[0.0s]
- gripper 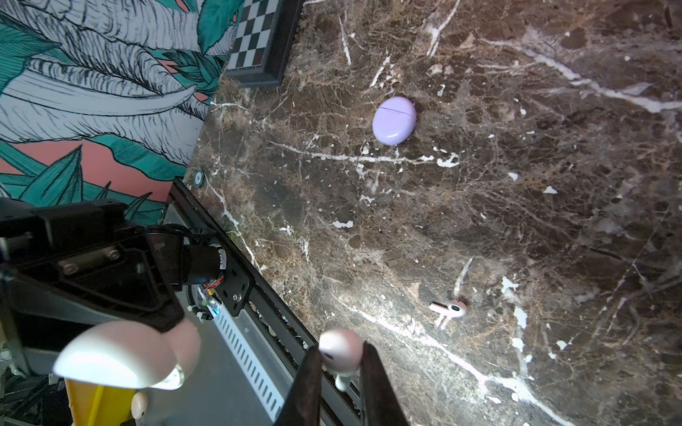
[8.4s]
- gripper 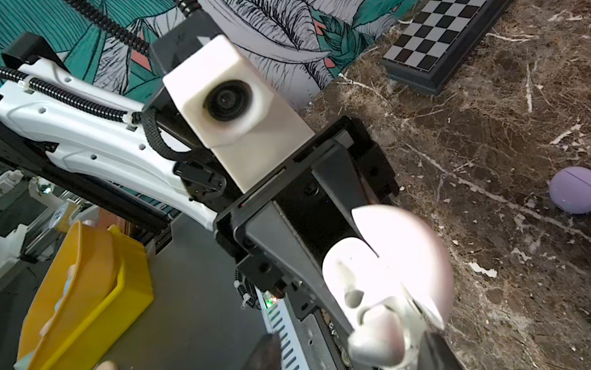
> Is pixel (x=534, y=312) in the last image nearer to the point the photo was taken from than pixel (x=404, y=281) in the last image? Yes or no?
No
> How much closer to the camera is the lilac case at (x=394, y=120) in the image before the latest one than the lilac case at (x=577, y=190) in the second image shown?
66 mm
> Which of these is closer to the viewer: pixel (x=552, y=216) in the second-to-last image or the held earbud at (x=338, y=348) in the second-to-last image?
The held earbud at (x=338, y=348) in the second-to-last image
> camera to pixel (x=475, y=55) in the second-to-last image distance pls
~242 mm
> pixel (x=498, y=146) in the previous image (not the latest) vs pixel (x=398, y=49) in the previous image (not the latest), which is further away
Pixel (x=398, y=49) in the previous image (not the latest)
